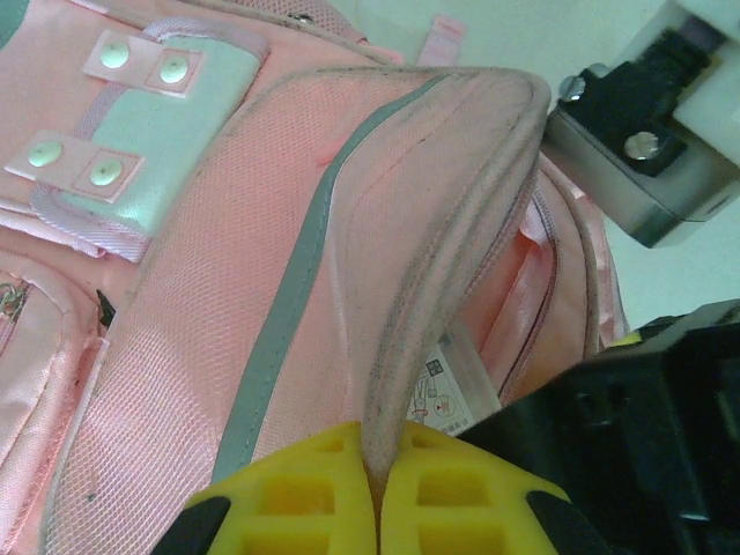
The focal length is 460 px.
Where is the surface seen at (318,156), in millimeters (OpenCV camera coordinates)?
(-20, -45, 173)

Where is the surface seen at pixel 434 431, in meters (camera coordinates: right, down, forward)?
(0.012, 0.029, 0.085)

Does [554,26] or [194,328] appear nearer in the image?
[194,328]

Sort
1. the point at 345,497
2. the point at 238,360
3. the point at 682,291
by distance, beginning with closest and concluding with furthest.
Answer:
the point at 345,497 < the point at 238,360 < the point at 682,291

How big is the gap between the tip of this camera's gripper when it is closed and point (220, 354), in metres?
0.077

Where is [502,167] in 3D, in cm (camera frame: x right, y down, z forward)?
(2.7, -2.2, 9.4)

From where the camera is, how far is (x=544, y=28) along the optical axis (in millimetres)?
385

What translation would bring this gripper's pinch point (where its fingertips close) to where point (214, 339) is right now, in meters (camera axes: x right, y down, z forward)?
(-0.054, -0.013, 0.058)

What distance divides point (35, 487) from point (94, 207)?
0.334 ft

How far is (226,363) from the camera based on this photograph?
149 mm

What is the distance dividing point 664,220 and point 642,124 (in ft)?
0.065

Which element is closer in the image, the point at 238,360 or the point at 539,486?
the point at 539,486

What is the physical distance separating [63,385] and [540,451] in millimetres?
158

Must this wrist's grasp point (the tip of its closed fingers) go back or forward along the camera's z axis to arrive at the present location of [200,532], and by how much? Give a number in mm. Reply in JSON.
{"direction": "back", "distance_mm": 38}

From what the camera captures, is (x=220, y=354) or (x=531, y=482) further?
(x=220, y=354)

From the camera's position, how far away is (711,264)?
35.3 cm

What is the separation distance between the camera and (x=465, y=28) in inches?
14.50

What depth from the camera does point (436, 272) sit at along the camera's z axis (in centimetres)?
8.6

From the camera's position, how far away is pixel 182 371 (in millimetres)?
149

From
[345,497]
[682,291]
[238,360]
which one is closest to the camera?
[345,497]

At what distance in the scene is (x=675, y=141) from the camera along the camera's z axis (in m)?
0.088

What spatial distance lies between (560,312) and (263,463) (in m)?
0.141

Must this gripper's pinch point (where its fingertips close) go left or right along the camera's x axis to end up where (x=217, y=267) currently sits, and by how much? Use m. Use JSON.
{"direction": "left", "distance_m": 0.055}

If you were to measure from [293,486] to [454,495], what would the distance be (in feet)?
0.085

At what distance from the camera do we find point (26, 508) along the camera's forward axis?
0.494 feet

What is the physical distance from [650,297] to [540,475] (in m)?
0.313

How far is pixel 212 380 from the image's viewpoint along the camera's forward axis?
0.148 metres
